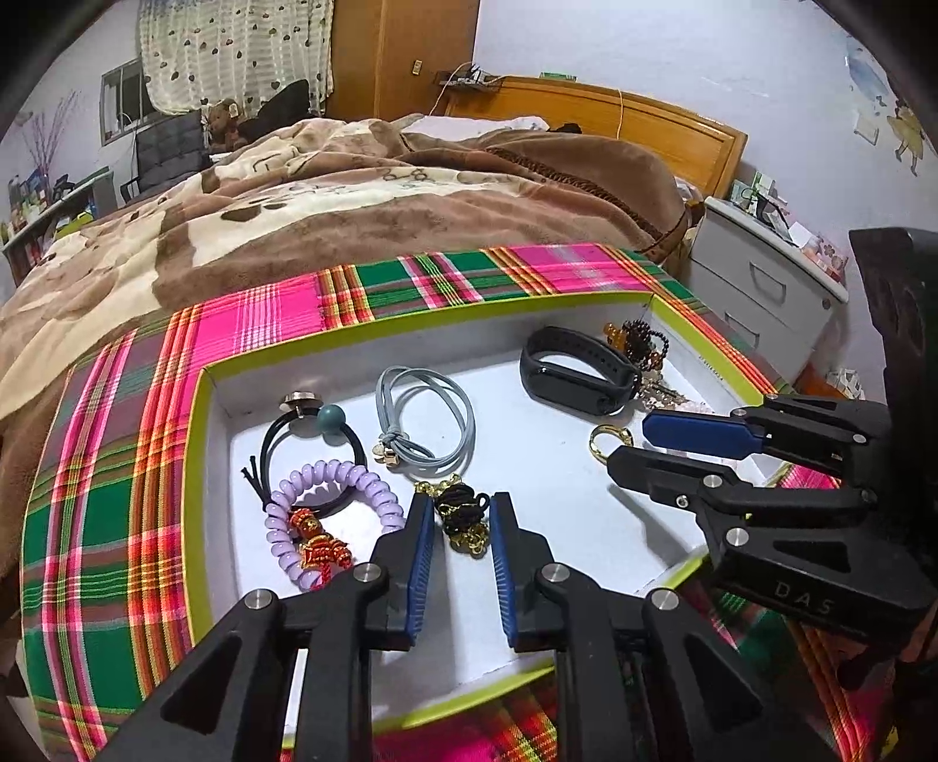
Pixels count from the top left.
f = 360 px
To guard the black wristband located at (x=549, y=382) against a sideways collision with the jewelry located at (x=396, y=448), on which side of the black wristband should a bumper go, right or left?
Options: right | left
left
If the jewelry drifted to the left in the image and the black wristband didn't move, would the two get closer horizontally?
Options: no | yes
no
